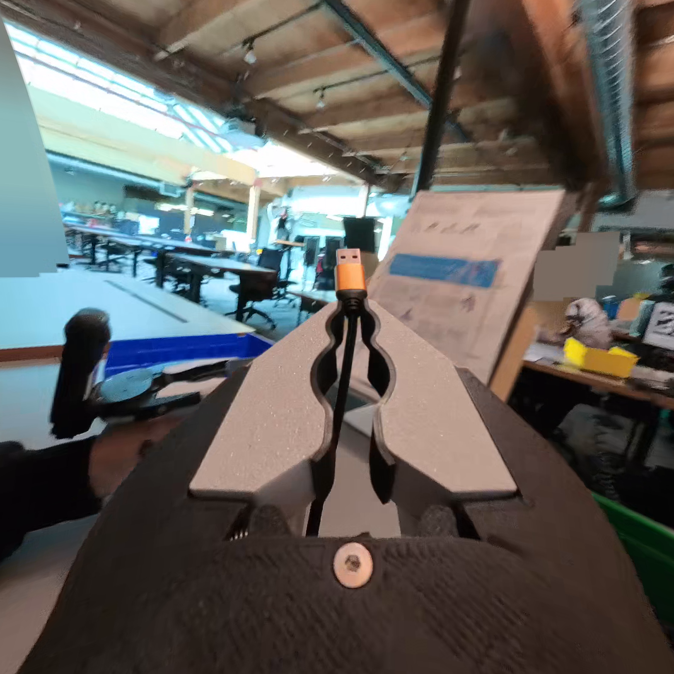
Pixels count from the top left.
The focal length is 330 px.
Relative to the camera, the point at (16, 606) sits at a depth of 0.29 m.
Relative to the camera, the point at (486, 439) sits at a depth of 0.07 m.
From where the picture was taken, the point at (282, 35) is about 3.93 m away.
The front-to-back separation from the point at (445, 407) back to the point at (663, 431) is 1.85 m.
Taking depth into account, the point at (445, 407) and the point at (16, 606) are 0.40 m apart.
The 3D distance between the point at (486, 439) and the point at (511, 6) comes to 3.27 m.
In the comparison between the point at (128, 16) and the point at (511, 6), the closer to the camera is the point at (511, 6).
